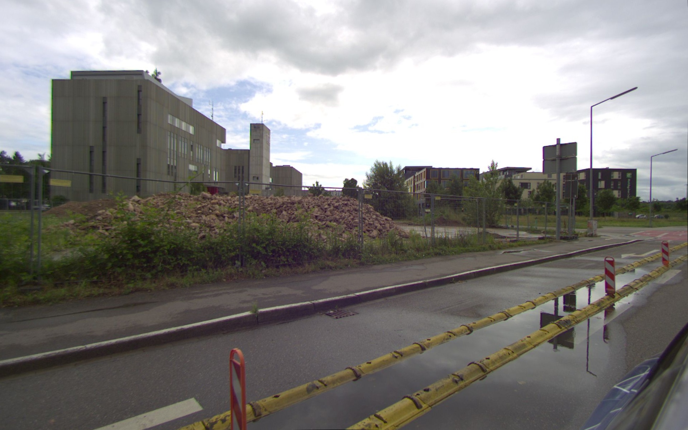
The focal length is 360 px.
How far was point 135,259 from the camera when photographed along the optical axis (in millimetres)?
6670

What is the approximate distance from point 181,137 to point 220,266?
253ft

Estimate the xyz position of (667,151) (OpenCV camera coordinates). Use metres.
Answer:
(38.37, -6.75, 41.67)

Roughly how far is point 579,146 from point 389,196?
109ft

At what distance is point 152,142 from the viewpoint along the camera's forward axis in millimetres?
65246

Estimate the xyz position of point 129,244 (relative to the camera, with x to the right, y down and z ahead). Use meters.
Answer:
(-3.94, 0.61, 6.66)

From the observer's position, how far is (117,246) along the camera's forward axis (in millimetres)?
6552

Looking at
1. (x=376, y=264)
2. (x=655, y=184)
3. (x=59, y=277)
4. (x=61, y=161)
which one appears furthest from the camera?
(x=61, y=161)

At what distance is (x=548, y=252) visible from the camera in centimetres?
1340

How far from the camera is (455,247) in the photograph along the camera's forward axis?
1269cm

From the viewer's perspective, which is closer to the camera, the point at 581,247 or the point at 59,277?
the point at 59,277

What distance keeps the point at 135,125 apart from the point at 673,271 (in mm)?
72531

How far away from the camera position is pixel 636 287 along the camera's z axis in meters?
7.29

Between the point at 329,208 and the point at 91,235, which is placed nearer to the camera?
the point at 91,235

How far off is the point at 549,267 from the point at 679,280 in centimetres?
277

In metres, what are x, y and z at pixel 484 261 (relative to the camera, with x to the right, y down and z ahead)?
(4.31, 1.44, 10.54)

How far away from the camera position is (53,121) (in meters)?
64.3

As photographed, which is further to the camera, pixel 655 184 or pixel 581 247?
pixel 655 184

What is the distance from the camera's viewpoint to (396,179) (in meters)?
52.8

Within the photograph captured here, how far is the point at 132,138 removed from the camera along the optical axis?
63.6 meters

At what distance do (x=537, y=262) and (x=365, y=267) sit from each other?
610 cm

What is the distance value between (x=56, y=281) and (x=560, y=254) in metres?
14.1

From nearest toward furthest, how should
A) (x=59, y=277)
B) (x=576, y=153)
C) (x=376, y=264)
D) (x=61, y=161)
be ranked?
(x=59, y=277) < (x=376, y=264) < (x=576, y=153) < (x=61, y=161)
